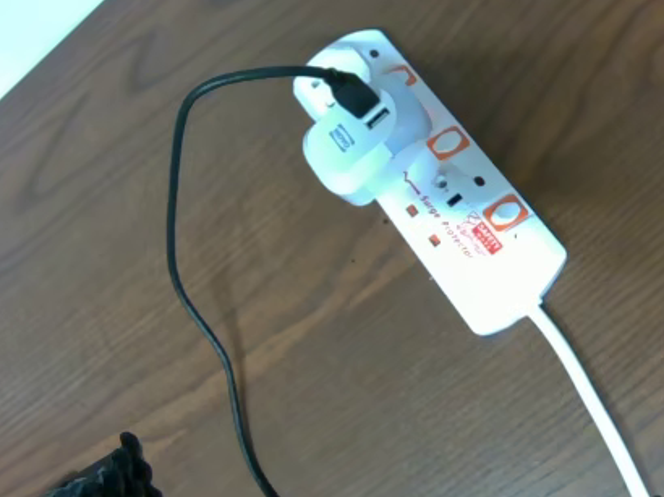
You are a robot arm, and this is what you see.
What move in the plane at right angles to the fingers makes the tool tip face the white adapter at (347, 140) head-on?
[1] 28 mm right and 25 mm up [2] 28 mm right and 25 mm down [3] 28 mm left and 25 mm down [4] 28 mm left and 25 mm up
4
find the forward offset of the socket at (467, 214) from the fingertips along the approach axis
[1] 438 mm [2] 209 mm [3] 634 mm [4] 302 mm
2
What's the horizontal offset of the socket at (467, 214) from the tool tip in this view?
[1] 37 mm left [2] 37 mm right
2
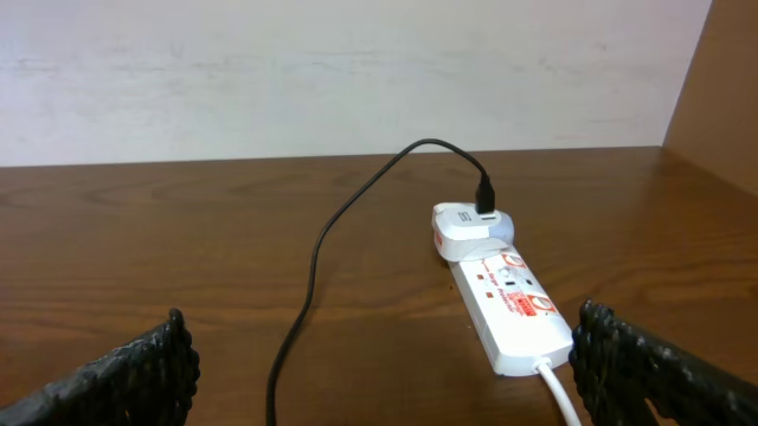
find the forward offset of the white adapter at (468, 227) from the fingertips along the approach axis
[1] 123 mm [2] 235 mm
2
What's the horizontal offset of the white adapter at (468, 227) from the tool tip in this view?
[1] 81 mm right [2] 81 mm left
1
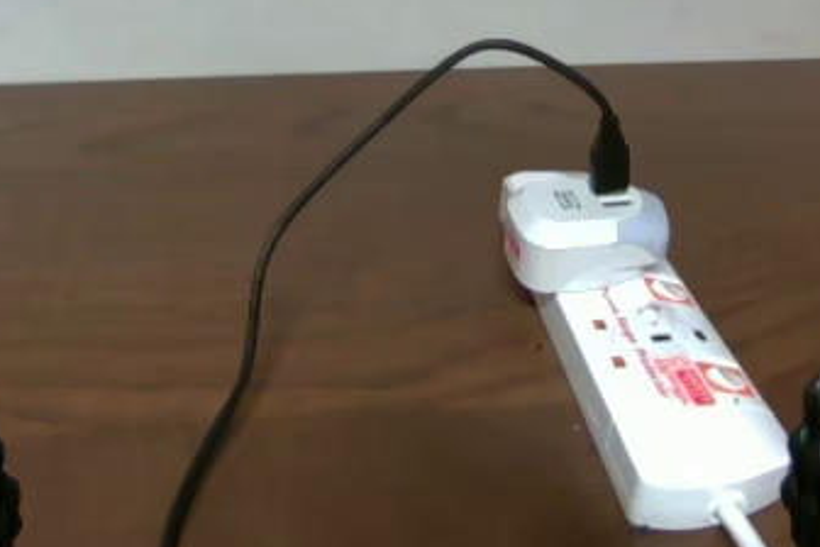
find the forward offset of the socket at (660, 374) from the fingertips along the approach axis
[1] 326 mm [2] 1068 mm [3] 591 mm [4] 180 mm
4
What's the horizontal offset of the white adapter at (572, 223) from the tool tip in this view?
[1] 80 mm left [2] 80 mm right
2
